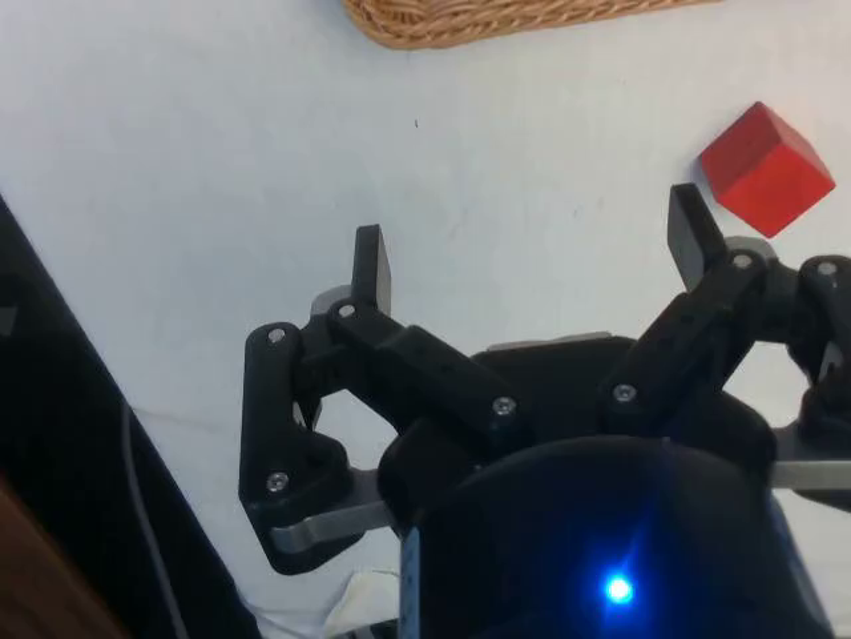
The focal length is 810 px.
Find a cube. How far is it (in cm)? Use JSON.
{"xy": [767, 168], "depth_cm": 45.9}
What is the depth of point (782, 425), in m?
0.686
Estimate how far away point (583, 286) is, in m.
0.586
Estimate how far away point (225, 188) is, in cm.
53.5
